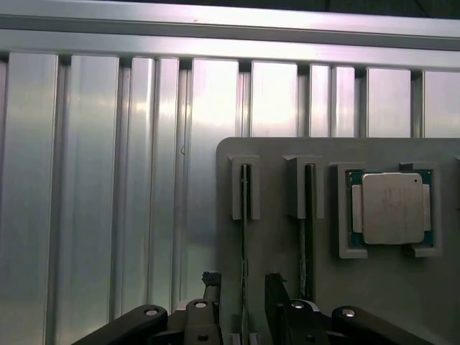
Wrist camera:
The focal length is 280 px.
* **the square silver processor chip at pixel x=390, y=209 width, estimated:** 38 mm
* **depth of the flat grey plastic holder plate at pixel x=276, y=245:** 178 mm
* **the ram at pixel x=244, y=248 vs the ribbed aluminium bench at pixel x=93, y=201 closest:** The ram
